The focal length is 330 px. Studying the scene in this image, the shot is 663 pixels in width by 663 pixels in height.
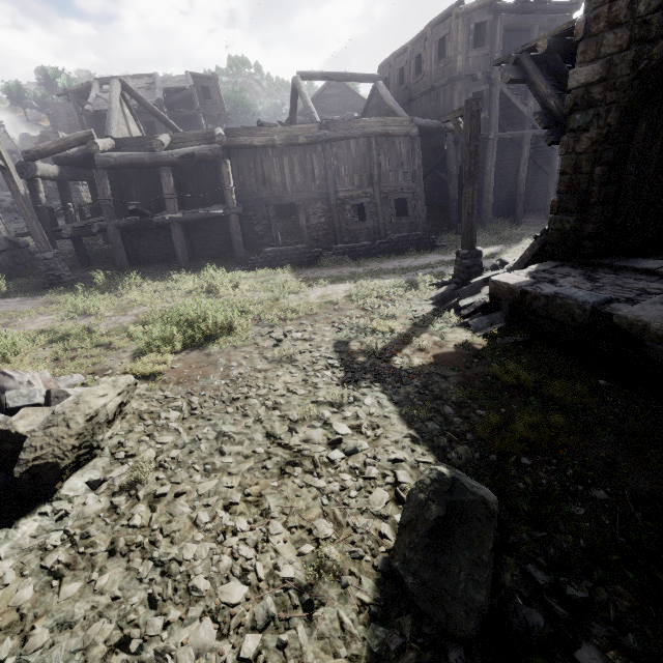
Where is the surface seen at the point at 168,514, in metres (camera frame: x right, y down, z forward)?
(-1.73, 1.94, 3.52)

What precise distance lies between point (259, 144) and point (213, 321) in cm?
1123

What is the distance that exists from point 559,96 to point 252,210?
12290 mm

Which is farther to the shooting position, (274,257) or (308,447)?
(274,257)

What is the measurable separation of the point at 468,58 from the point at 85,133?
17775 mm

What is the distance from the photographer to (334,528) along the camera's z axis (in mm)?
3314

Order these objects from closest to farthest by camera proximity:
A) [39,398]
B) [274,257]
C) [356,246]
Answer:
[39,398] < [274,257] < [356,246]

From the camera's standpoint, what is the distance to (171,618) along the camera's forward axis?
8.75 ft

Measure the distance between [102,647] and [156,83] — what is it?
1315 inches

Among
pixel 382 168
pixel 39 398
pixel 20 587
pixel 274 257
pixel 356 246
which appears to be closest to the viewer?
pixel 20 587

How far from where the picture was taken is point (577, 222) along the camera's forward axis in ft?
25.4

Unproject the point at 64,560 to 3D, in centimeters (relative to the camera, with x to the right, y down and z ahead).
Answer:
(-251, 216, 312)

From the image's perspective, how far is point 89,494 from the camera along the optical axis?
373cm

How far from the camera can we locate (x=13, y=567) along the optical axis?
3088 millimetres

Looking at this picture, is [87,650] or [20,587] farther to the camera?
[20,587]

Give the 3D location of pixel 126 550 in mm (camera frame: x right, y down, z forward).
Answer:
(-1971, 2111, 3193)

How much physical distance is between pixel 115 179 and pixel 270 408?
14.5m

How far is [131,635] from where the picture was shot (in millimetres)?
2580

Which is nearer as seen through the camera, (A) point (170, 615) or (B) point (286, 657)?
(B) point (286, 657)

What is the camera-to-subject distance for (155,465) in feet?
13.5

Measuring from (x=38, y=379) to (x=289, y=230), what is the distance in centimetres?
1829

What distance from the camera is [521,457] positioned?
4043 millimetres

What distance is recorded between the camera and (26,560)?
10.2 ft
